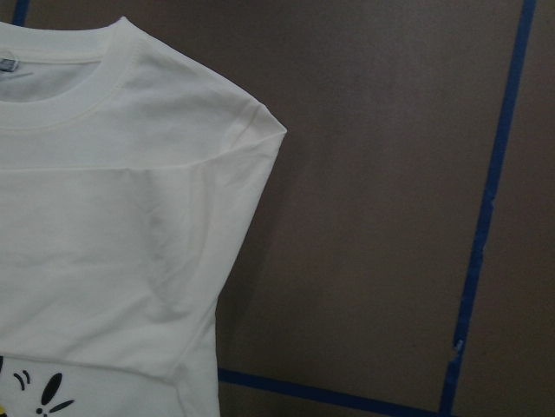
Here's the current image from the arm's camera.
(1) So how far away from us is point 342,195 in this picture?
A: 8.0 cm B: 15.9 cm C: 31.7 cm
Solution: C
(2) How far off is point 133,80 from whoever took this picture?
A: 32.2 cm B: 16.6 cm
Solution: A
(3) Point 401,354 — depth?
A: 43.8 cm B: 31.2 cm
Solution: B
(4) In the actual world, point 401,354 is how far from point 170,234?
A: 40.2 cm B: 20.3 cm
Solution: B
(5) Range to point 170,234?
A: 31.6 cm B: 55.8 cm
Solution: A
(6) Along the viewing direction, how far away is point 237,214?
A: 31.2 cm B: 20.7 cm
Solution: A
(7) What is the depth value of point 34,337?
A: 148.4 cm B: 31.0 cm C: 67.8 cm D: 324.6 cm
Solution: B
